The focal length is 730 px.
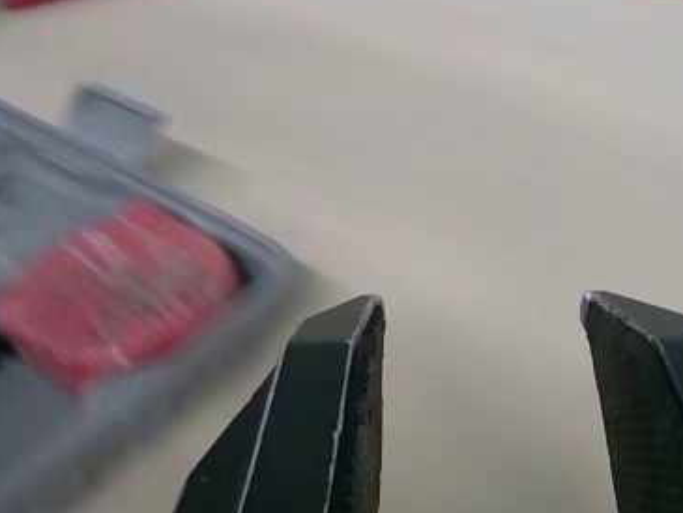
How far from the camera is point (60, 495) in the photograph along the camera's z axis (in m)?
0.174

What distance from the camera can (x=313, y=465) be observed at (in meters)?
0.063

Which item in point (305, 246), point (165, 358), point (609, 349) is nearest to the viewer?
point (609, 349)

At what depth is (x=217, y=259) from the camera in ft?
0.711

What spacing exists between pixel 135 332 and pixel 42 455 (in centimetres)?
3.9

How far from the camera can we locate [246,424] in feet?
0.226

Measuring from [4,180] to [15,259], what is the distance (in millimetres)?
47

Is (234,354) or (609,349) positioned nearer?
(609,349)

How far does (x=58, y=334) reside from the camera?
196 mm

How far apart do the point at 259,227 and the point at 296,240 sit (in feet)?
0.052

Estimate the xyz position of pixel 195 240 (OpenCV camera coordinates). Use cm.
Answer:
(-4.3, -0.4, 22.3)

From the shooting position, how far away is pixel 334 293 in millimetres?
227

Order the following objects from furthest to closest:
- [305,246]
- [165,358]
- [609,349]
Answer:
1. [305,246]
2. [165,358]
3. [609,349]

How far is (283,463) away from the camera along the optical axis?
63 mm

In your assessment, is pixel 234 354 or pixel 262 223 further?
pixel 262 223

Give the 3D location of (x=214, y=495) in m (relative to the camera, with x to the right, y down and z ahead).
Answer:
(-0.011, 0.020, 0.063)

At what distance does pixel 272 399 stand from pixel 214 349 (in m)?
0.131

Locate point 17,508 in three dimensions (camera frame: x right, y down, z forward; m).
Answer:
(-0.070, 0.055, 0.164)

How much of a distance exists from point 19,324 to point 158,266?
3.8 cm

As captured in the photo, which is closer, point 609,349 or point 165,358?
point 609,349

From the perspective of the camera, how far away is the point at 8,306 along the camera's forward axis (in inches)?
8.09

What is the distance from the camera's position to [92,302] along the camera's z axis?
0.670ft
